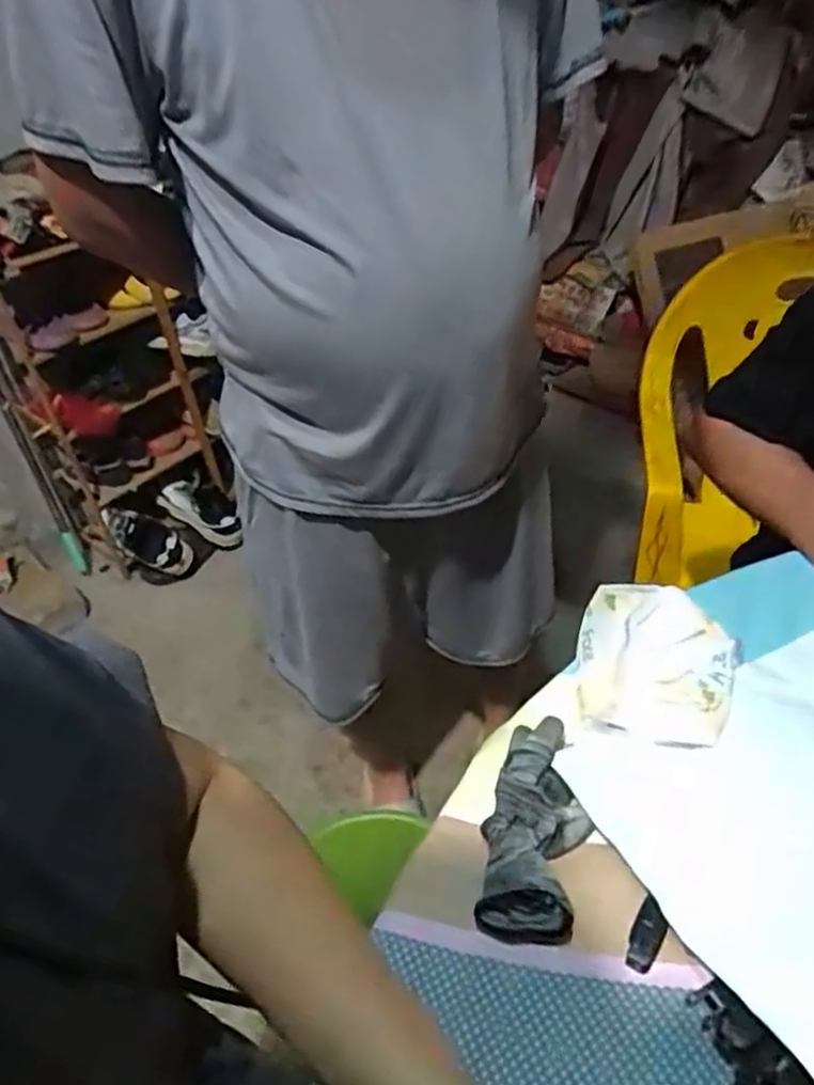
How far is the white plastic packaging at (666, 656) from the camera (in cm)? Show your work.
Edges: (575, 663), (738, 663)
Actual size: about 12.7 cm
Size in pixels = 738 - 575 = 163 px
Focal length: about 740 px
Depth = focal length * actual size / size in pixels = 740 * 12.7 / 163 = 57.7 cm
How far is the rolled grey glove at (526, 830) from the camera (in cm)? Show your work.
Edges: (558, 717), (510, 944)
Actual size: about 15.4 cm
Size in pixels = sqrt((558 - 510)^2 + (944 - 717)^2) = 232 px
Depth = focal length * actual size / size in pixels = 740 * 15.4 / 232 = 49.1 cm
